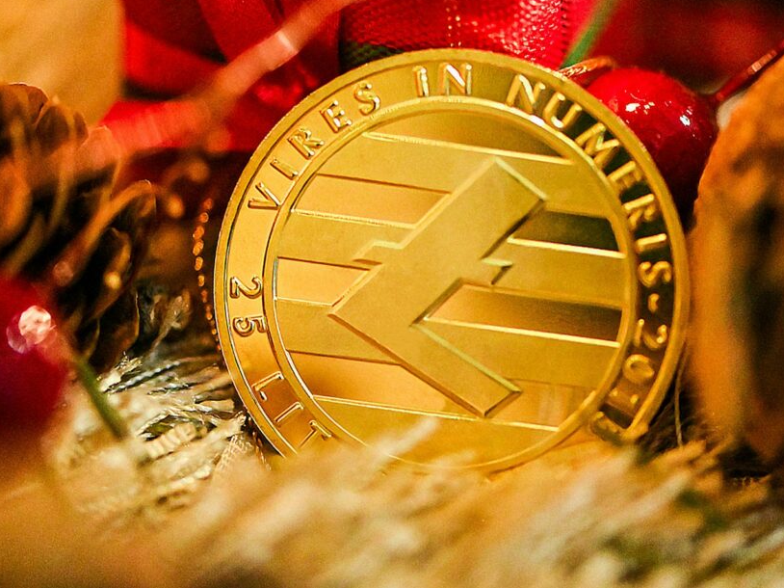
The Euclidean distance from the red ornament ball seen at (663,125) to the gold coin seen at (451,267) measures 2 cm.
The red ornament ball seen at (663,125) appears at a camera distance of 11 cm.
Of pixel (744,34) and pixel (445,426), the one nearer the lens is pixel (445,426).
The distance from the camera to pixel (752,214) is 9 cm.
The camera is separated from the gold coin seen at (451,267) by 11 cm.
From the lens, pixel (630,400) is about 11 cm away.
Measured in 3D, the distance from pixel (630,400) to pixel (752,214) is 2 cm.
